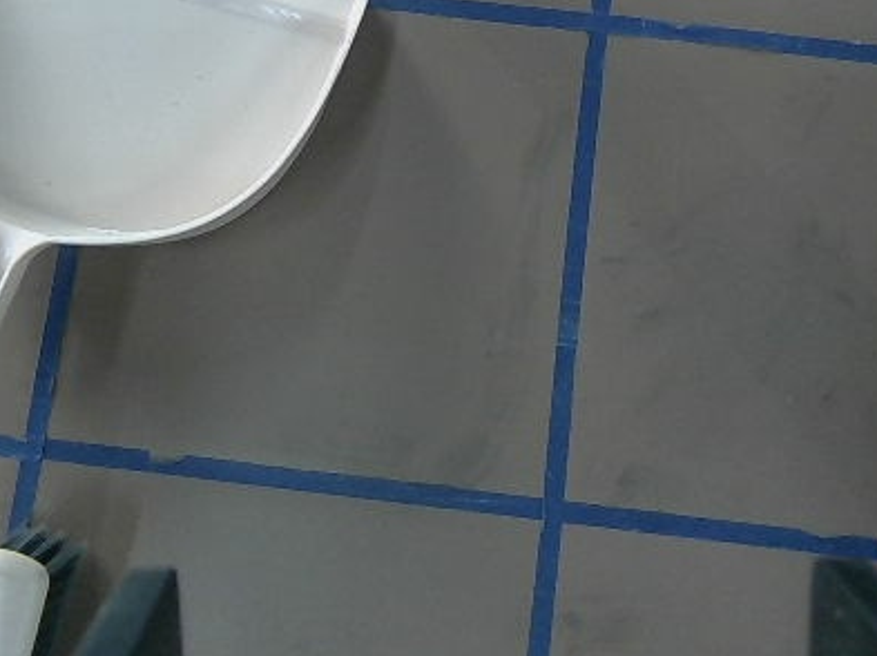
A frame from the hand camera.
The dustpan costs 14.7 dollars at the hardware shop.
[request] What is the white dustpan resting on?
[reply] It is resting on a grey surface marked with a grid of blue lines.
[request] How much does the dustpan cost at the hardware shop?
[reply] The dustpan costs 14.7 dollars.
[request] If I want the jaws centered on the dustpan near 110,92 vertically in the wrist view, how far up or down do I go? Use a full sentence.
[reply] In the gripper frame, the vertical correction needed to align with the dustpan near 110,92 is 8.4cm up.
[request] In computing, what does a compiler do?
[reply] A compiler translates source code written by a programmer into a lower-level form, such as machine code.
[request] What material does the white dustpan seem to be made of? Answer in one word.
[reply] Plastic
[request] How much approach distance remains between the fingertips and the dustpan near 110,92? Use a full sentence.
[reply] Along the gripper's pointing direction, the dustpan near 110,92 lies ahead of the fingertips by 35.9cm.
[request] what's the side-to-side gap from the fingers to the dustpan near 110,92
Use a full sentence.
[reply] The side offset from the fingertips to the dustpan near 110,92 works out to 16.3cm to the left.
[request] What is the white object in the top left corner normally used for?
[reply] It is normally used for collecting dust and debris that has been swept up.
